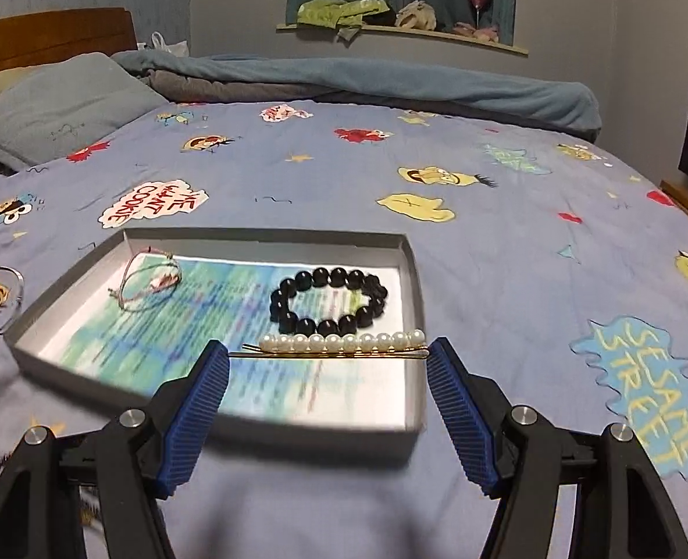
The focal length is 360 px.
Looking at this photo, what's the depth of the folded blanket at pixel (359,80) (mm)? approximately 1044 mm
Estimate how far from the lens the spot at (240,119) is. Report lengths in mm. approximately 855 mm
Report the depth value at the pearl hair pin at pixel (341,345). Report lengths in mm. approximately 121 mm
How far from the camera would you say the grey shallow box at pixel (39,310) is (mm)? approximately 218 mm
So how far away from us is the spot at (437,142) in this picture (mm)? approximately 726 mm
At what distance from the camera does the spot at (541,77) appear (mm)? approximately 1799 mm
Please tell me whether the spot at (217,490) or the spot at (36,219) is farther from the camera. the spot at (36,219)
Determine whether the spot at (58,274) or the spot at (334,468) is closer to the camera. the spot at (334,468)
